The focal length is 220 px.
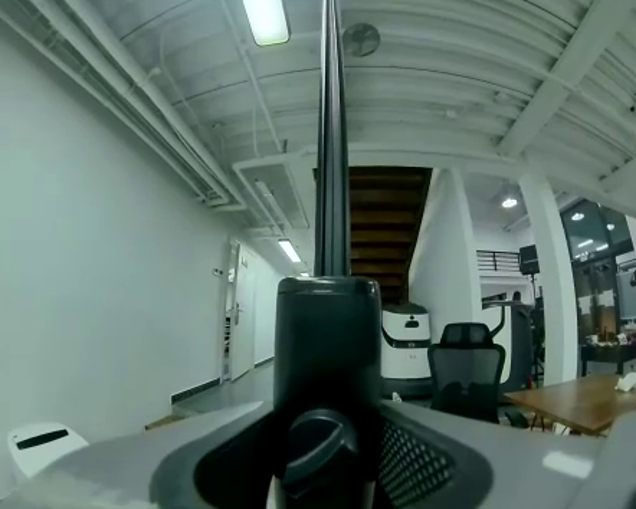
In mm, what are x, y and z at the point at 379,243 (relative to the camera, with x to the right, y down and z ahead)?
(784, -148, 2759)

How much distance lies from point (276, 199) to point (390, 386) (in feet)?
7.905

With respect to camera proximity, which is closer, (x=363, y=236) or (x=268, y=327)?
(x=363, y=236)

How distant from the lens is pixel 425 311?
2.164m

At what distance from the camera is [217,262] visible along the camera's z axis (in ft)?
8.352

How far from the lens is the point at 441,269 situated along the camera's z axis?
2061 mm

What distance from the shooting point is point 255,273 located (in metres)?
3.371

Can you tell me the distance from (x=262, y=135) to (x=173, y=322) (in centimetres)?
191.7

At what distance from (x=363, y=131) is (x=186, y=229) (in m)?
1.905

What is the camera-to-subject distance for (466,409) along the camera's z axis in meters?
0.994

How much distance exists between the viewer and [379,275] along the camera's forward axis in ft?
9.794

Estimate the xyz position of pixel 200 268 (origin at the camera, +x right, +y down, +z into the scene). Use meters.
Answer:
(-1.291, 0.124, 2.218)

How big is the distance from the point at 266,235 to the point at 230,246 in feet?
2.017

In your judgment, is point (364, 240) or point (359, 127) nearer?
point (359, 127)

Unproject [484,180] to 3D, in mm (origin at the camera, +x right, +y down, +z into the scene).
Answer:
(2063, -991, 2344)

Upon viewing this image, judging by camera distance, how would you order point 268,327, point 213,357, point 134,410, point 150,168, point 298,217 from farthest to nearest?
point 268,327 > point 298,217 > point 213,357 > point 150,168 > point 134,410

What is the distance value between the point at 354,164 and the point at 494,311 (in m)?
1.903

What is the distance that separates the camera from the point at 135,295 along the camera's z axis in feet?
4.517

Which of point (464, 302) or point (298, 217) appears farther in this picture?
point (298, 217)

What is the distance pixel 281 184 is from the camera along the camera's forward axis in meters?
2.330

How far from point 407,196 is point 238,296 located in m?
2.486

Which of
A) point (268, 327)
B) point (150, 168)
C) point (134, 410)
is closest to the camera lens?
point (134, 410)

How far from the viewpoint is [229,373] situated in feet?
8.237
